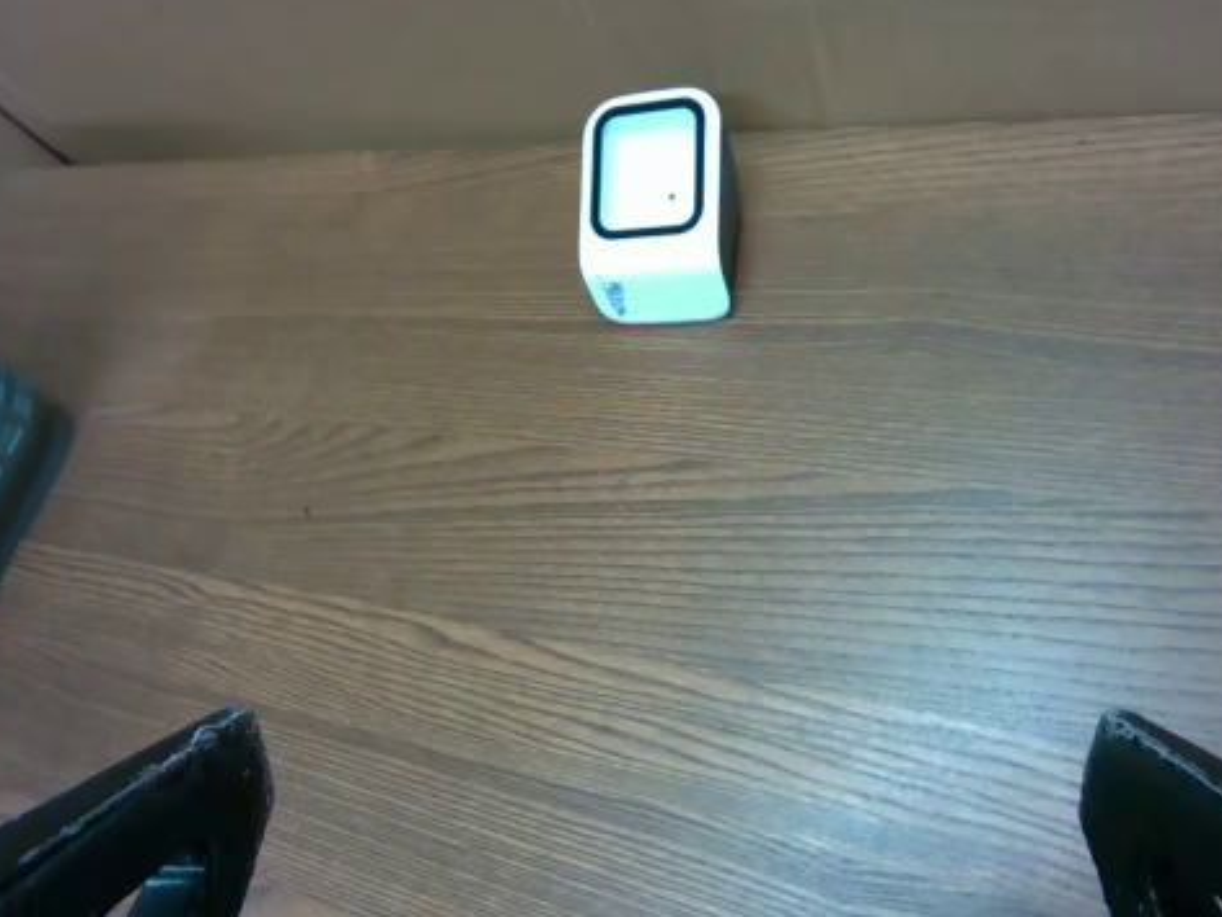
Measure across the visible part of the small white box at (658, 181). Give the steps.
Actual span ≈ 14.0 cm
Edges: (658, 91), (658, 322)
Span in the image = 322 - 91 = 231 px
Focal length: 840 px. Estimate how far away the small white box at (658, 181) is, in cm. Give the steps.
Distance from the camera = focal length · actual span / span in the image = 840 · 14.0 / 231 = 50.9 cm
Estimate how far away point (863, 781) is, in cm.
40.7
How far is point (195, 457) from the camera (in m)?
0.633
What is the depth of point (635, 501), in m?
0.507
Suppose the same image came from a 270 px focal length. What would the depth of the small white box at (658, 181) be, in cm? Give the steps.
Distance from the camera = focal length · actual span / span in the image = 270 · 14.0 / 231 = 16.4 cm
